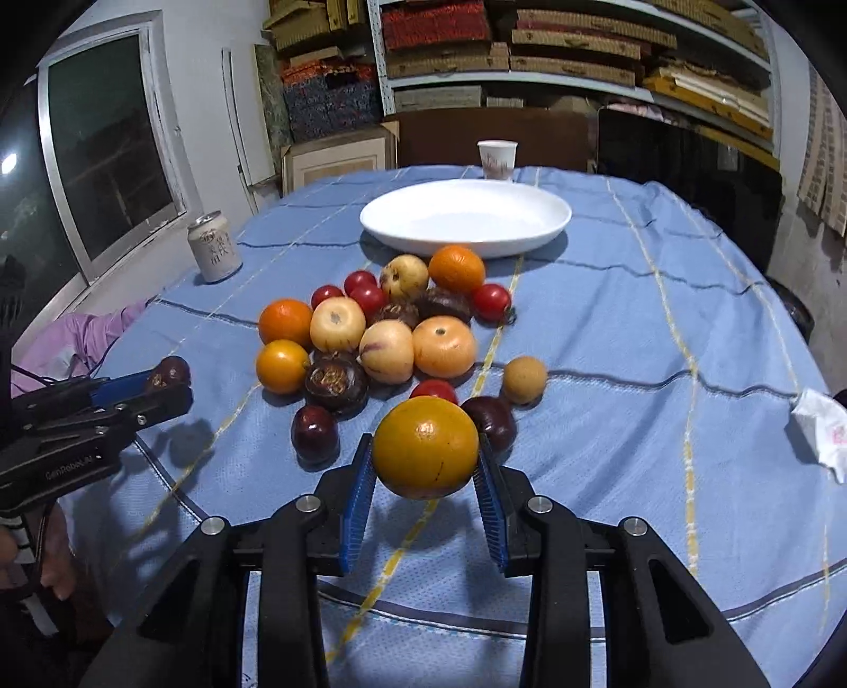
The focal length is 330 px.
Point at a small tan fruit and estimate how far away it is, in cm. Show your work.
Position in the image: (524, 380)
Opposite edges: (519, 406), (529, 355)
Apparent size = sqrt((529 - 519)^2 + (406 - 355)^2) = 52 px
Real size ≈ 3.0 cm
Depth = focal length * real size / apparent size = 330 * 3.0 / 52 = 19.0 cm
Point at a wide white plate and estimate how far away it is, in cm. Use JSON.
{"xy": [466, 220], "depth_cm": 39.3}
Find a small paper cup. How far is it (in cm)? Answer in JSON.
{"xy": [496, 152], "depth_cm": 48.4}
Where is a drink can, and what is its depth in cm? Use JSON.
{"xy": [215, 254], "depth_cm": 35.4}
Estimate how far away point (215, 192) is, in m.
1.13
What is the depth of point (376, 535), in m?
0.14
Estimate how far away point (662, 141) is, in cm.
79.9
